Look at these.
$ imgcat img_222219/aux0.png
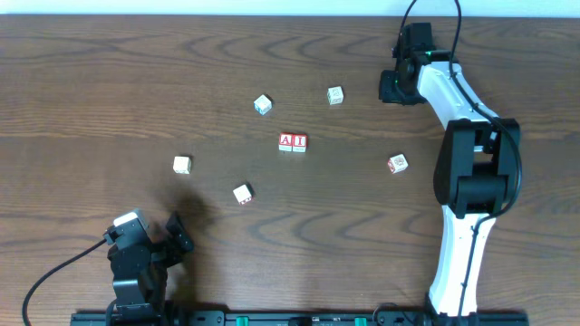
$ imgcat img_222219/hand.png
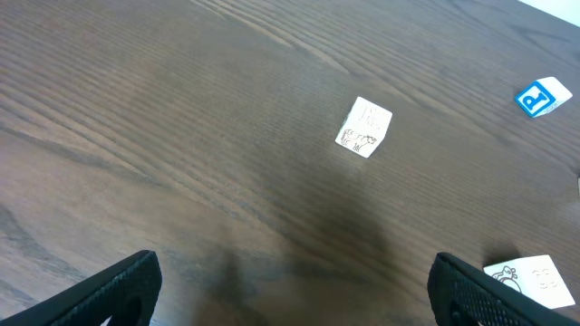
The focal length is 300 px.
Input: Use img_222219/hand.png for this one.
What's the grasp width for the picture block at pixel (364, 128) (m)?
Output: 0.031 m
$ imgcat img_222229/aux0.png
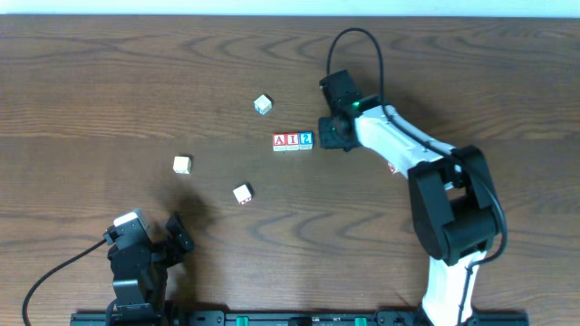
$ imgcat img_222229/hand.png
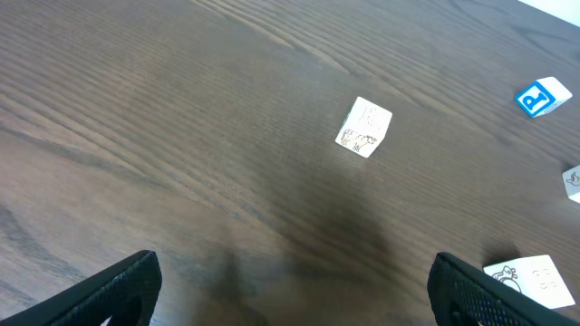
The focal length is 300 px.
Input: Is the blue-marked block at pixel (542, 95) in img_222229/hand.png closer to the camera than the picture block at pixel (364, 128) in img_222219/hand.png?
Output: no
